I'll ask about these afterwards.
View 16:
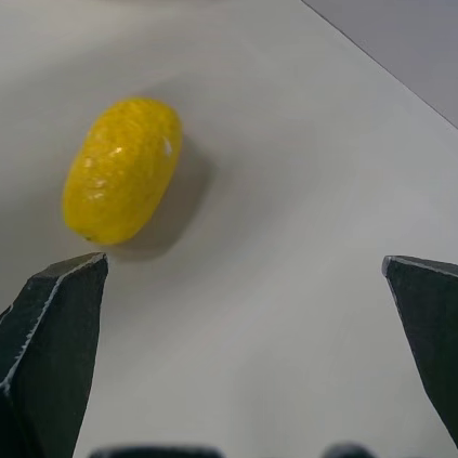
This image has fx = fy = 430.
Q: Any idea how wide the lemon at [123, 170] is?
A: It measures about 4.3cm.
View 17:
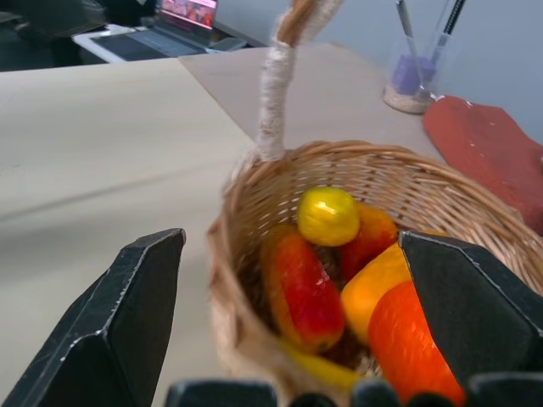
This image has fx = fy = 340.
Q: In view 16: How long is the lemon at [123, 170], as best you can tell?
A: Maybe 7.4cm.
